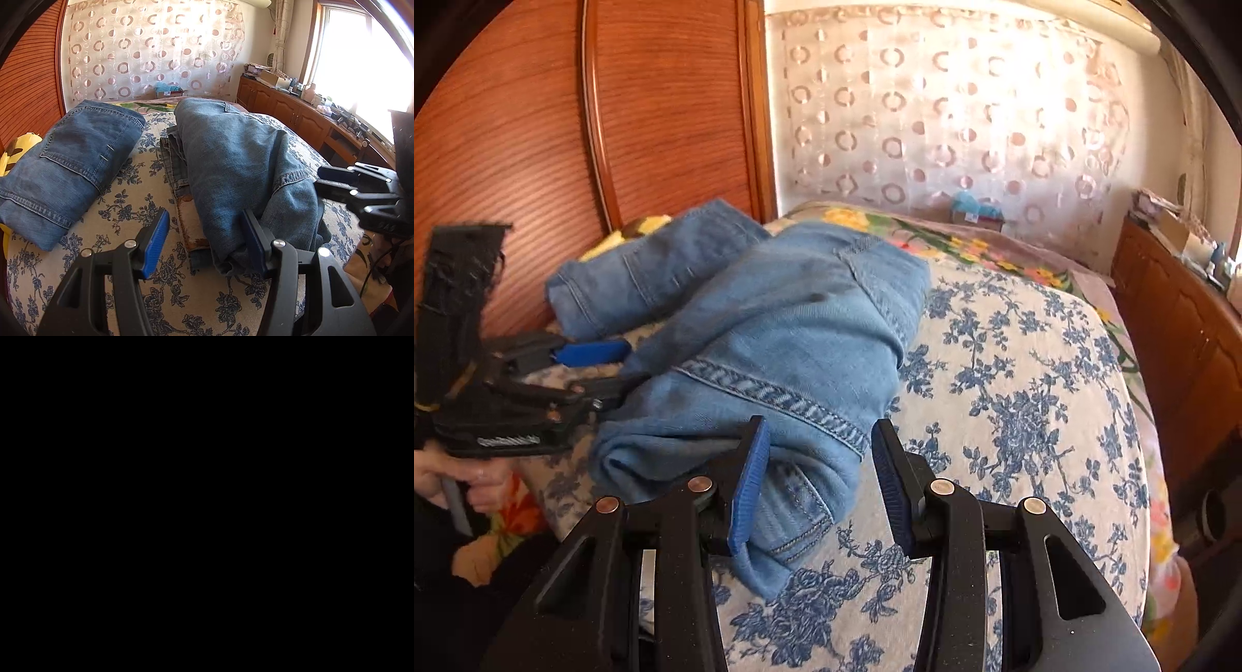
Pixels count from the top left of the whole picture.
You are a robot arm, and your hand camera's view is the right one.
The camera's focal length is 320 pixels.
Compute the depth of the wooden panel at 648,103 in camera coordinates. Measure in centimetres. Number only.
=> 65.3
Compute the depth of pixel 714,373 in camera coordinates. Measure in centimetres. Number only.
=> 14.0
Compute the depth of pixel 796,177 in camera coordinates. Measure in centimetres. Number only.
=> 207.9
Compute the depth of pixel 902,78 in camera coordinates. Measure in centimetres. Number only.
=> 135.8
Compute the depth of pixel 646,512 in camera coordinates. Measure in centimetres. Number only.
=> 6.5
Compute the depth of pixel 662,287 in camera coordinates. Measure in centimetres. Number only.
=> 31.0
